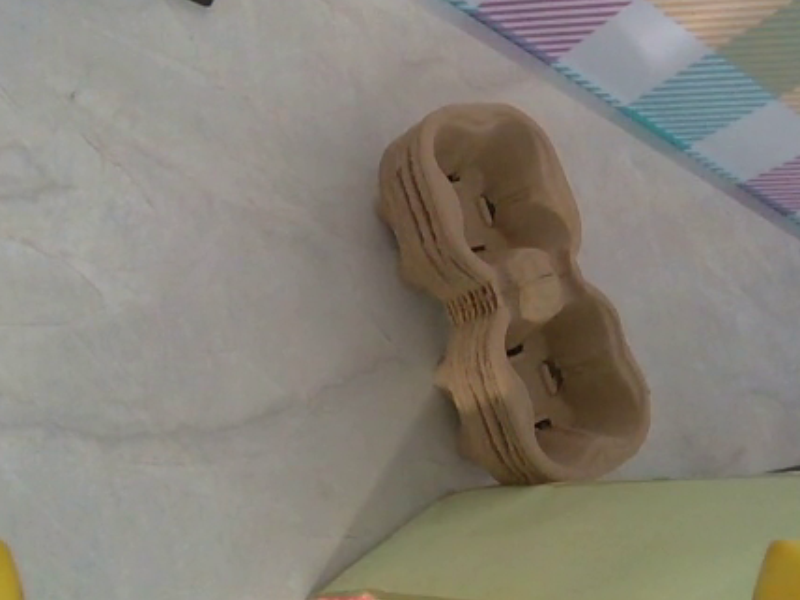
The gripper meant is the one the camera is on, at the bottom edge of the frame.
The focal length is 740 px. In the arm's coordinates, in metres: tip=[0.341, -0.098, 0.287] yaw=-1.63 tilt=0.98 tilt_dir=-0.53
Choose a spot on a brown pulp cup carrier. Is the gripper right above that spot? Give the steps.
Brown pulp cup carrier: pixel (539, 374)
Going straight down, the gripper lands at: (18, 593)
Error right in the image ≈ 0.256 m
Error up in the image ≈ 0.120 m
Image right, in the arm's axes = (cos(yaw), sin(yaw)) = (cos(-1.63), sin(-1.63)) = (-0.059, -0.998)
Image up, in the arm's axes = (-sin(yaw), cos(yaw)) = (0.998, -0.059)
Move = error right × image right + error up × image up = 0.256 × (-0.059, -0.998) + 0.120 × (0.998, -0.059) = (0.105, -0.263) m
Target = tip + move = (0.341, -0.098) + (0.105, -0.263) = (0.446, -0.361) m
Length of the move = √(0.105² + (-0.263)²) = 0.283 m
Lined up (within 0.02 m)? 0.283 ≥ 0.02, so no
